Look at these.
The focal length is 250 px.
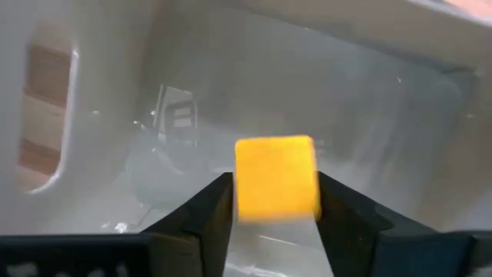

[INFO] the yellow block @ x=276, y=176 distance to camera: 0.085 meters
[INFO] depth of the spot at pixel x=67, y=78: 0.143 meters
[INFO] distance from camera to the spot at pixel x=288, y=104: 0.151 meters
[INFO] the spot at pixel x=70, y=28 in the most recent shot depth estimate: 0.138 meters
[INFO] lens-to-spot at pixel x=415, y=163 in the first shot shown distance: 0.159 meters
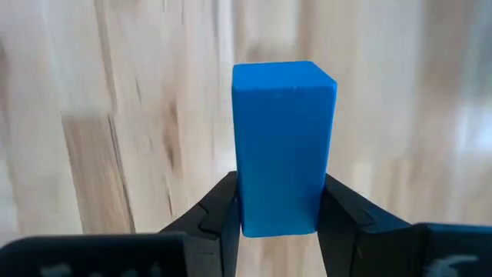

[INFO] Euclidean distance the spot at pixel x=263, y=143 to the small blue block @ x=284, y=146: 0.006 meters
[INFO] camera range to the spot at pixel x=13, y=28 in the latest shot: 0.174 meters
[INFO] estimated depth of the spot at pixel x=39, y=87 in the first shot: 0.144 meters
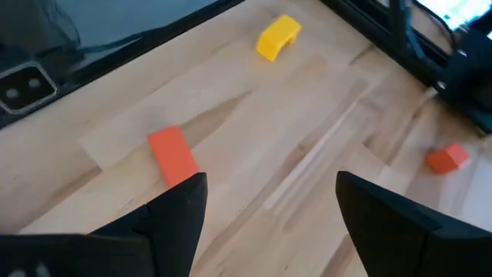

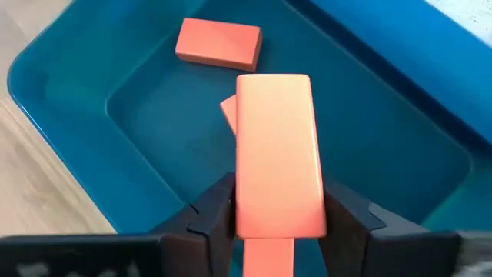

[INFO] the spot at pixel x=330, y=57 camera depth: 0.190 meters
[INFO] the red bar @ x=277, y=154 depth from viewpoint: 0.087 meters
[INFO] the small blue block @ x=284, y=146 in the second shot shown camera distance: 0.077 meters
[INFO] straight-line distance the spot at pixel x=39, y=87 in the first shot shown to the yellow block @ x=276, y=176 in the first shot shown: 0.151 meters
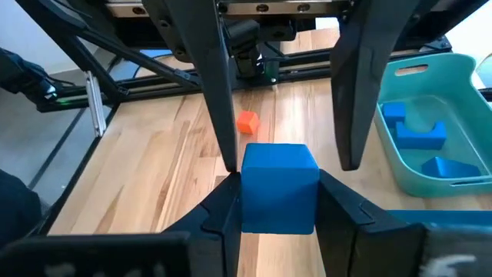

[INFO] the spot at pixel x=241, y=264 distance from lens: 0.344 meters
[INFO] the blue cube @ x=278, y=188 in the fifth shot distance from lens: 0.094 meters
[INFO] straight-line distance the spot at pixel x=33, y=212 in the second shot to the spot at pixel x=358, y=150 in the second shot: 0.265 meters
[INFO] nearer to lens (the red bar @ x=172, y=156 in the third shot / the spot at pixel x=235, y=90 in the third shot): the red bar @ x=172, y=156 in the third shot
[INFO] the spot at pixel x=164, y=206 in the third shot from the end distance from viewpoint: 0.073 meters
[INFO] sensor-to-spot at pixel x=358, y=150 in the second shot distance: 0.192 meters
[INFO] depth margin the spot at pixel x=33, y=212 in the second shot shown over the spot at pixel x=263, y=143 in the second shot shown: 0.123 meters
